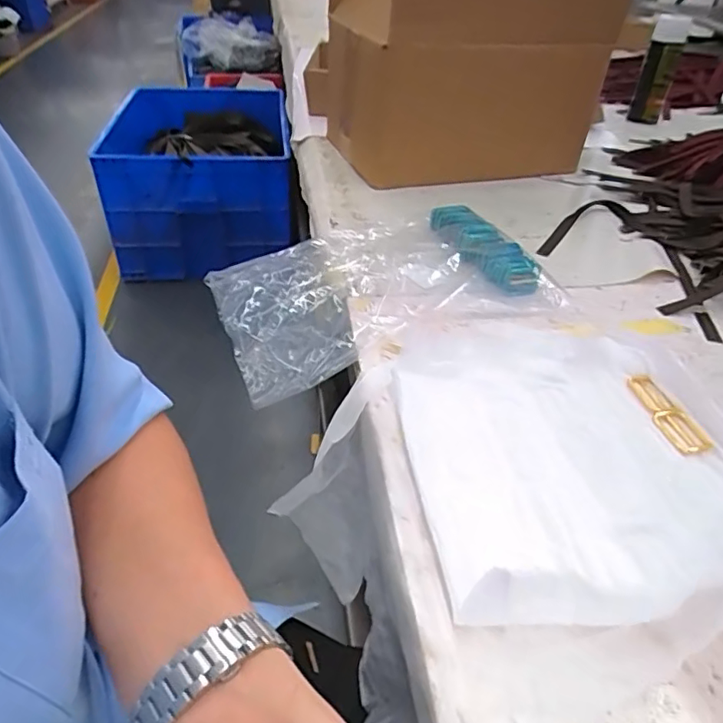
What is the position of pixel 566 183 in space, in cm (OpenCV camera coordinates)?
(34.2, -29.6, 92.7)

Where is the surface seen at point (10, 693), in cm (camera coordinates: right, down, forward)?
(-12.6, 12.0, 20.1)

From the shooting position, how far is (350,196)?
81.4 centimetres

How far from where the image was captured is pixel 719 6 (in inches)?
64.87

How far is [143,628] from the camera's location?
0.247m

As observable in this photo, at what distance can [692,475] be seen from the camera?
43.1 centimetres

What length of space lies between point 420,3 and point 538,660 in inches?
29.87

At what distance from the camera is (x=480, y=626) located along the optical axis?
1.062ft

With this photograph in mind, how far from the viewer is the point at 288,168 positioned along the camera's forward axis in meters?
1.751

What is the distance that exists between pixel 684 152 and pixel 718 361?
1.746 feet

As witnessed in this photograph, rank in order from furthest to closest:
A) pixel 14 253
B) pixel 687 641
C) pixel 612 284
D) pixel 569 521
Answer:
1. pixel 612 284
2. pixel 569 521
3. pixel 687 641
4. pixel 14 253

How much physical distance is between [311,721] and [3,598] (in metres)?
0.122

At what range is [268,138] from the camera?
86.01 inches

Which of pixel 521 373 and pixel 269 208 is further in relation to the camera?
pixel 269 208

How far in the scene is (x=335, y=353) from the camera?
0.540 meters

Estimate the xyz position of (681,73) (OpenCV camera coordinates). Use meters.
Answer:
(0.705, -0.634, 1.225)

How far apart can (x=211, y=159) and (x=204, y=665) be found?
190.6 cm

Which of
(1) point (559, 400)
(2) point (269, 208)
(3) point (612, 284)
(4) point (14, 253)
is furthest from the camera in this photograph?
(2) point (269, 208)

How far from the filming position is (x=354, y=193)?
2.672 feet

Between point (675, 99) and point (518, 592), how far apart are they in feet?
4.450

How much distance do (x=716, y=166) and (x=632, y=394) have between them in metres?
0.583

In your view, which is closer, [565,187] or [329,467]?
[329,467]

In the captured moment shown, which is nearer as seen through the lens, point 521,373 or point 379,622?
point 379,622
